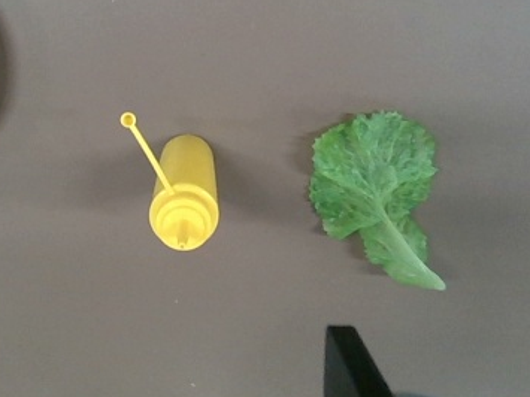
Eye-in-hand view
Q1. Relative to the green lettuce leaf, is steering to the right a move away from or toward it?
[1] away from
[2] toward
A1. [2] toward

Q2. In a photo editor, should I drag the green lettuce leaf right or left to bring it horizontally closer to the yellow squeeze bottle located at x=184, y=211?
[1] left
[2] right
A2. [1] left

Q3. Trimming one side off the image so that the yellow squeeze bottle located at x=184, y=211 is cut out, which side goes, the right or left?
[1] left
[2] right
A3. [1] left

